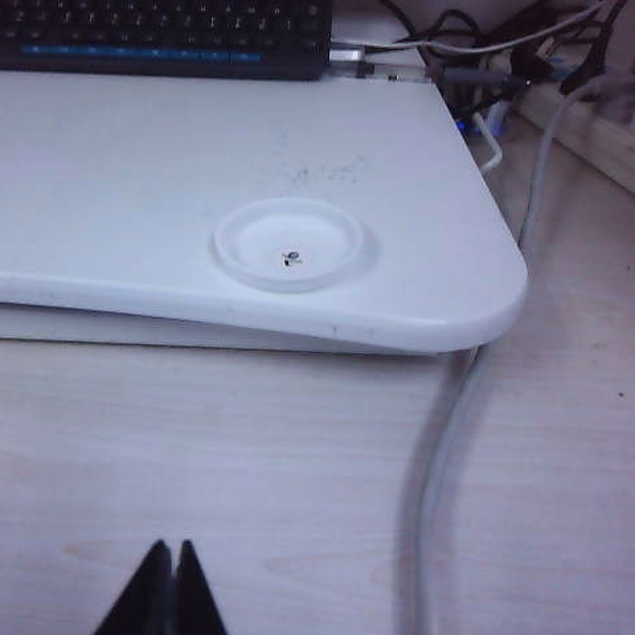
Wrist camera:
**Question:** How far is the white round lid from my fingertips?
**Answer:** 8.1 in

